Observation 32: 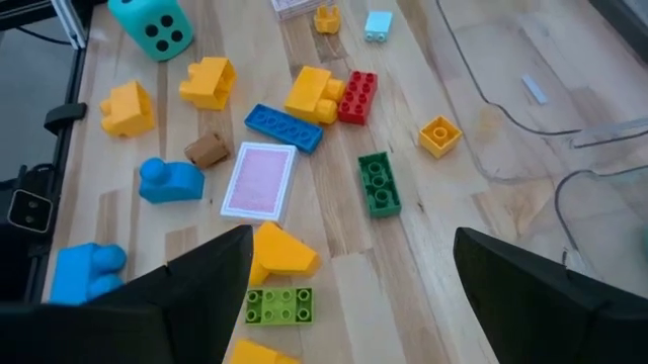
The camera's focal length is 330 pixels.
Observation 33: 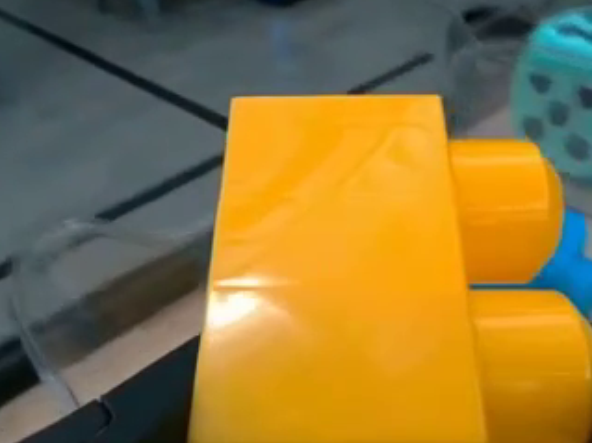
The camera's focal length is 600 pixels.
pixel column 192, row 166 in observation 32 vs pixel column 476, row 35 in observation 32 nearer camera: pixel column 192, row 166 in observation 32
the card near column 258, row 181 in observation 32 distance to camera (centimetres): 36.0
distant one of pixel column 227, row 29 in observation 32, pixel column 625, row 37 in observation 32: pixel column 227, row 29 in observation 32
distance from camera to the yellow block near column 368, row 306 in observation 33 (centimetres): 8.2
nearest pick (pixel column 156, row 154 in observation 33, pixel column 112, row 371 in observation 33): pixel column 112, row 371 in observation 33
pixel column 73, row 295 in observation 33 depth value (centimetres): 31.3
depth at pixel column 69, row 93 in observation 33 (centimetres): 287.4
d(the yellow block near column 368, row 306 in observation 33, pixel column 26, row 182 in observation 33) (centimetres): 240.2
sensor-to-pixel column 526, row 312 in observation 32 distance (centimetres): 7.4
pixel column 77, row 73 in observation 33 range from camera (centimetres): 307.7
